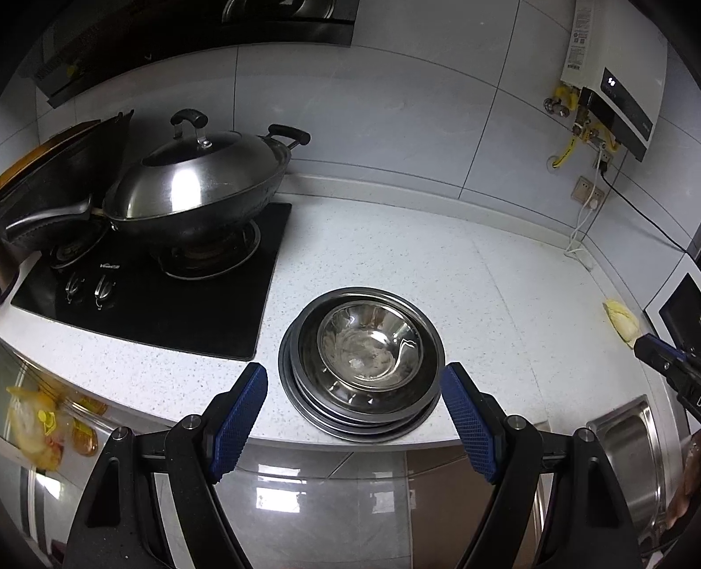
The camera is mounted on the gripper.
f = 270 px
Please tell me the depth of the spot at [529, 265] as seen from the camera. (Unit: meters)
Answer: 0.598m
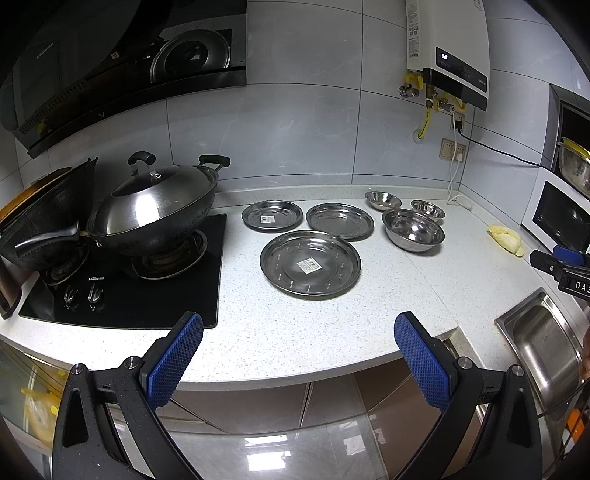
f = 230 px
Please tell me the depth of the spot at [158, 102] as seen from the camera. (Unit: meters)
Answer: 0.460m
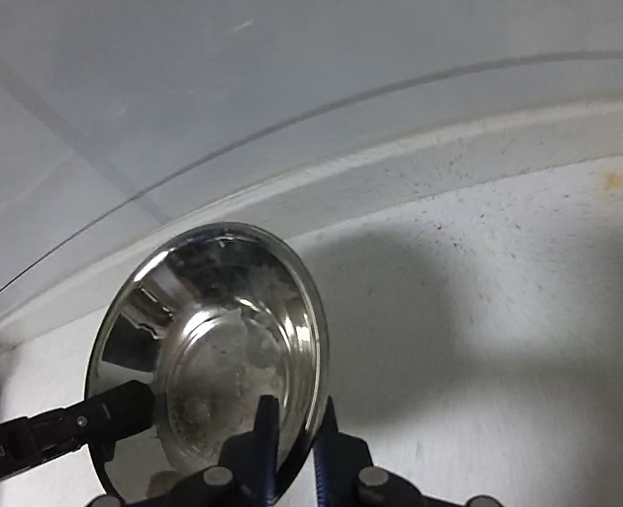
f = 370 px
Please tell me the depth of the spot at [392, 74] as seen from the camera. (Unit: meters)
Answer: 0.190m
